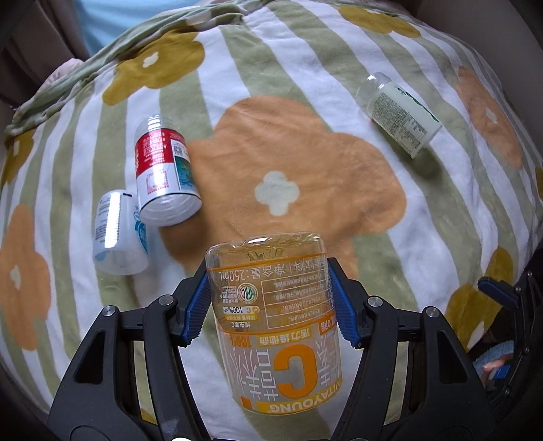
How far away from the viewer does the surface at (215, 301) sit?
9.4 centimeters

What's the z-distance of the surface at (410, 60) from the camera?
27.0 centimeters

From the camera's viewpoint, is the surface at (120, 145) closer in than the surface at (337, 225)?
no

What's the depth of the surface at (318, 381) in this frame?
7.2 centimeters

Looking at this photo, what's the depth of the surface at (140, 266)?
17.7 centimeters

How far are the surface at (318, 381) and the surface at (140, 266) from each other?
18.9 centimeters

